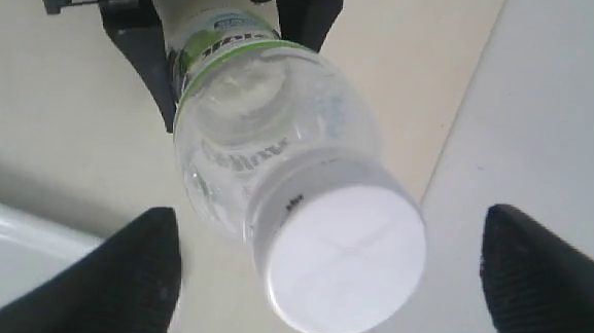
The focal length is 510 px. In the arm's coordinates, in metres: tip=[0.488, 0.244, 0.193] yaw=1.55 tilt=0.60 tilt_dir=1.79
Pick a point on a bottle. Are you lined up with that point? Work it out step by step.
Bottle: pixel (275, 135)
Where the gripper would land, going straight down: (334, 244)
Gap right in the image ≈ 0.002 m
Gap up in the image ≈ 0.019 m
Image right, in the arm's axes = (cos(yaw), sin(yaw)) = (cos(1.55), sin(1.55)) = (0.021, 1.000)
Image up, in the arm's axes = (-sin(yaw), cos(yaw)) = (-1.000, 0.021)
Move = gap right * image right + gap up * image up = 0.002 * (0.021, 1.000) + 0.019 * (-1.000, 0.021) = (-0.019, 0.002) m
Target = tip + move = (0.488, 0.244) + (-0.019, 0.002) = (0.469, 0.246) m
Length of the move = sqrt((-0.019)^2 + 0.002^2) = 0.019 m
Lined up (within 0.02 m)? 0.019 < 0.02, so yes
